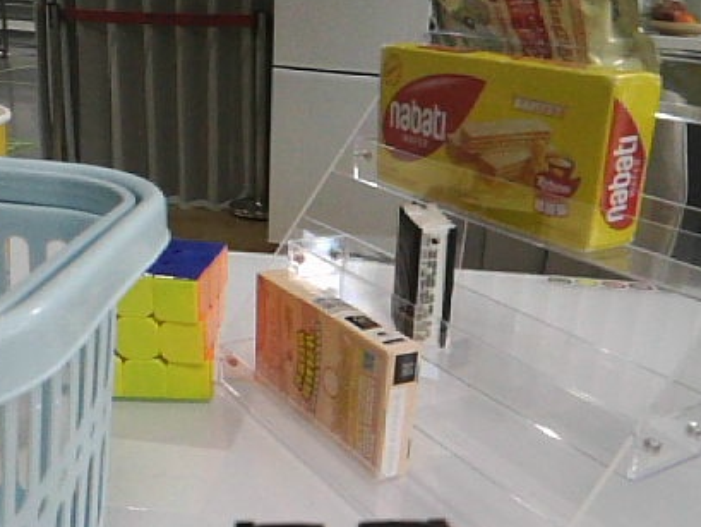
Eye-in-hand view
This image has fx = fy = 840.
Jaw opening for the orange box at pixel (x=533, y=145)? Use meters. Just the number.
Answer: 0.091
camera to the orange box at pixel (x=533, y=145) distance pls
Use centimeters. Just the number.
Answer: 46.5
